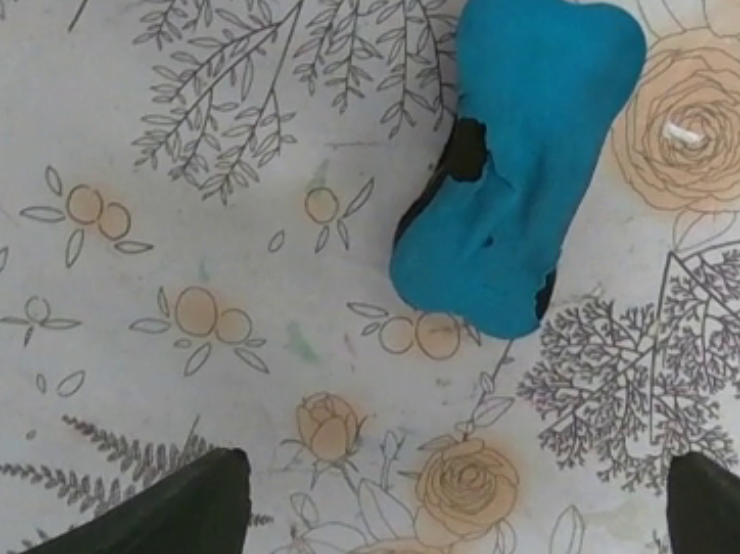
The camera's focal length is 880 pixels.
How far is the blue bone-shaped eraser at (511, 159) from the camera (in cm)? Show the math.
Real span ≈ 6.8 cm
Endpoints: (460, 315), (564, 0)
Apparent span = sqrt((564 - 460)^2 + (315 - 0)^2) = 332 px
Depth = focal length * real span / apparent span = 880 * 6.8 / 332 = 18.0 cm
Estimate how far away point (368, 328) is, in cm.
21.6
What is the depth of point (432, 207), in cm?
18.6
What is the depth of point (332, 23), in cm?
19.3
